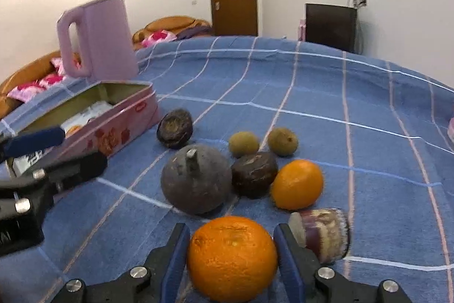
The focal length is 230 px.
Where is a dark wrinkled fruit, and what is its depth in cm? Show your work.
Location: (175, 128)
Endpoints: (164, 145), (187, 111)
Size in pixels = √((187 - 164)² + (145 - 111)²) = 41 px
True size ≈ 4.2 cm
Depth = focal length · true size / size in pixels = 230 · 4.2 / 41 = 23.6 cm
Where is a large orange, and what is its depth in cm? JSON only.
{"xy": [232, 253], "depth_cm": 9.6}
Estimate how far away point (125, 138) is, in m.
0.236
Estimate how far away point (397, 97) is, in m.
0.294
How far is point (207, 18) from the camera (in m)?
3.510
